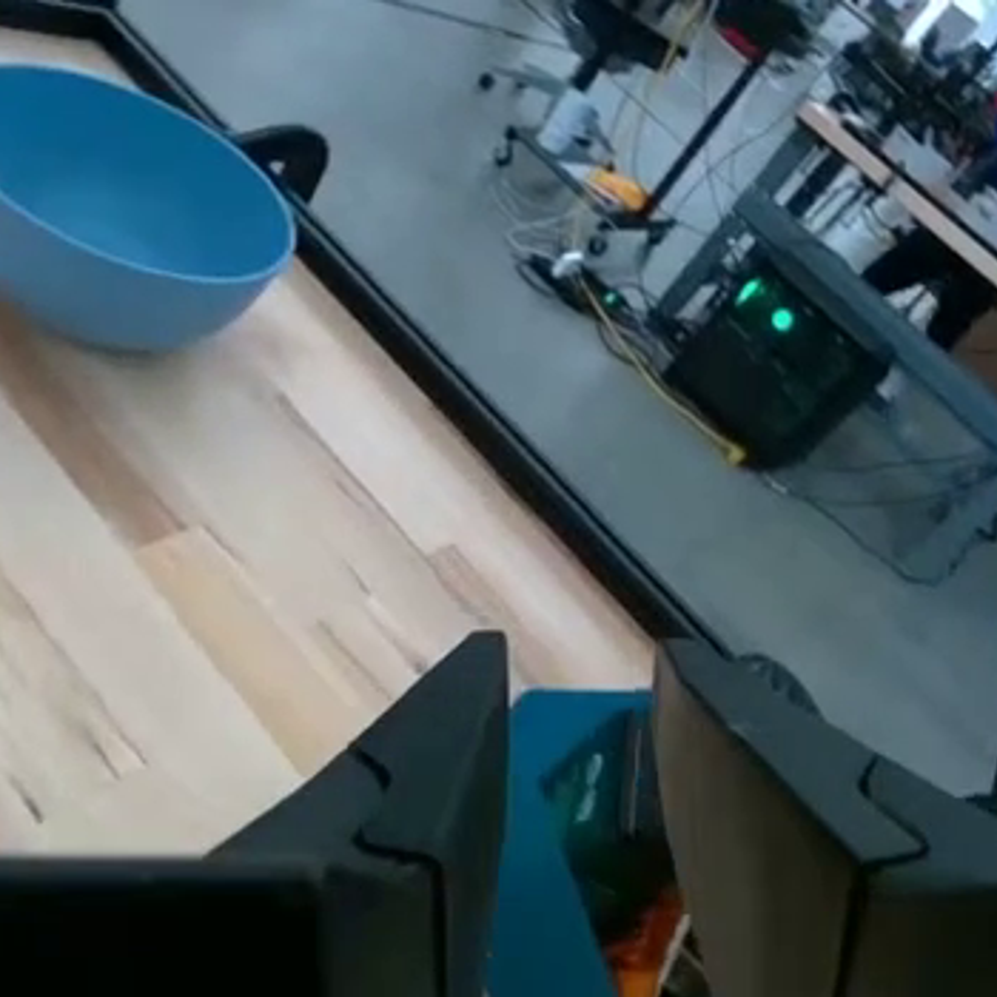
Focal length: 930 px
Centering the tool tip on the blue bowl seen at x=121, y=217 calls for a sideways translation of 0.204 m to the left.
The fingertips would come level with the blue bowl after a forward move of 0.397 m.
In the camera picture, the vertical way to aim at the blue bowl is up.
